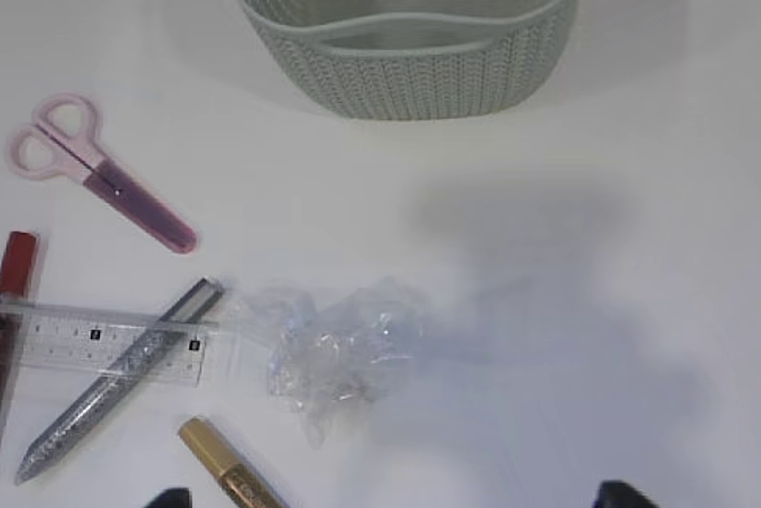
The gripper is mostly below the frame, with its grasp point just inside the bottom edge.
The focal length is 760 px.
Determine the left-right offset of the pink scissors from the fingertips.
(A) 6.3 inches left
(B) 6.3 inches right
Answer:
A
Determine if the end effector, advanced 8 inches along its pointing direction, would still be short of the pink scissors.
(A) No
(B) Yes
Answer:
B
